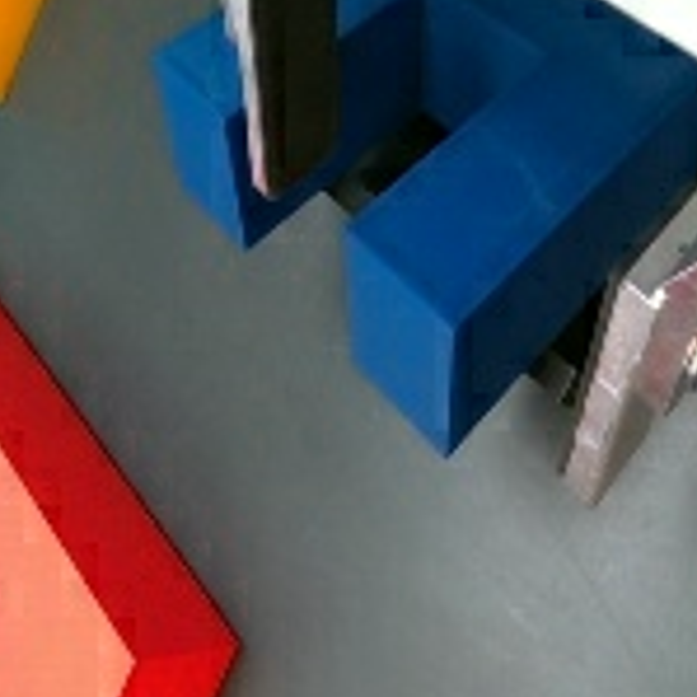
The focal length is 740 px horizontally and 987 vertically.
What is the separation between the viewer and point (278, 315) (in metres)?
0.276

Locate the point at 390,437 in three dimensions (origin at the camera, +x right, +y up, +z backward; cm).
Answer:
(1.4, -2.3, -24.5)

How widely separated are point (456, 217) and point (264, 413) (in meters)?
0.139

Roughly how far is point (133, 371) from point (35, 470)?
5.6 centimetres

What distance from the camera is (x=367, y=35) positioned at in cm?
19.2

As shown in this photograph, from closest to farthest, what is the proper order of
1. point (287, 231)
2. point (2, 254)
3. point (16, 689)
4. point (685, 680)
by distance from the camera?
point (685, 680) < point (16, 689) < point (287, 231) < point (2, 254)

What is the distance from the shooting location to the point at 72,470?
0.931 ft

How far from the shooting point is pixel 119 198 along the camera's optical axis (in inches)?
13.01

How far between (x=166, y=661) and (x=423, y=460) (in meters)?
0.096

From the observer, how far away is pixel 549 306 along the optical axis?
16.1 centimetres

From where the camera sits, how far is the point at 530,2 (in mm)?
190

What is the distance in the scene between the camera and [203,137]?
0.183 metres

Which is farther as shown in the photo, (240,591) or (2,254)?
(2,254)

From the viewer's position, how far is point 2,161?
1.246 ft

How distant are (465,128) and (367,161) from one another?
2.78 inches

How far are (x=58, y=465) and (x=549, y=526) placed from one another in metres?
0.181

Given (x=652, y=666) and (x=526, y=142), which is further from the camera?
(x=652, y=666)

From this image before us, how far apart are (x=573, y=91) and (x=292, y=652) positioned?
166 mm

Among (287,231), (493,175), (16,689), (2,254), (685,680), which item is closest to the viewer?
(493,175)

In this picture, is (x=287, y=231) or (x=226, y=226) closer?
(x=226, y=226)

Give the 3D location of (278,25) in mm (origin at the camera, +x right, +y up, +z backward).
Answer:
(-15, 51, -160)

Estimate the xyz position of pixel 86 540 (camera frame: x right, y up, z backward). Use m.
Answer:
(-0.090, -0.050, -0.253)

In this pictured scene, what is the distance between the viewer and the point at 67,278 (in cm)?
34.1
